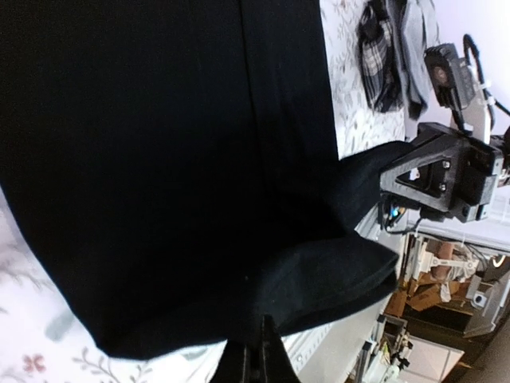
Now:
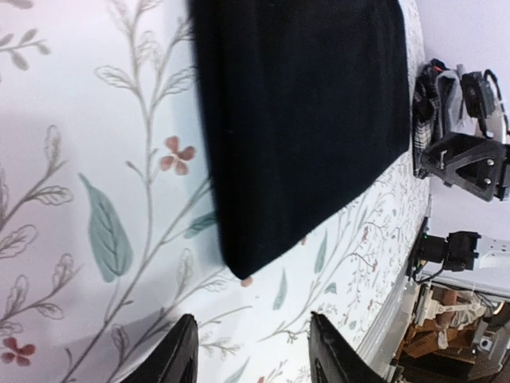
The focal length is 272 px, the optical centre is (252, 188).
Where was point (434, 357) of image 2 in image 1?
[437, 309]
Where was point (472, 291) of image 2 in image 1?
[463, 243]
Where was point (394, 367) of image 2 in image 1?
[382, 324]
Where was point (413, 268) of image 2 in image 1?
[385, 216]
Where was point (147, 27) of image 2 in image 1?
out of view
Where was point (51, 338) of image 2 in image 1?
out of view
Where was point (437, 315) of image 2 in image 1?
[431, 268]
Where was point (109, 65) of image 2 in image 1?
out of view
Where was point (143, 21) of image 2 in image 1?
out of view
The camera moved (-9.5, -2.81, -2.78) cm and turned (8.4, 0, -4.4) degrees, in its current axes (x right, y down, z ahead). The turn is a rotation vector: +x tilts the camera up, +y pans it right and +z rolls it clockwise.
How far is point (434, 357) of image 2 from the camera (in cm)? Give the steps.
In image 1: (437, 309)
Lens distortion: too large to triangulate
Estimated depth ≈ 344.8 cm
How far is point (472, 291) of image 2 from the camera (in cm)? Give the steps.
In image 1: (463, 243)
Lens distortion: too large to triangulate
Estimated depth ≈ 63.6 cm
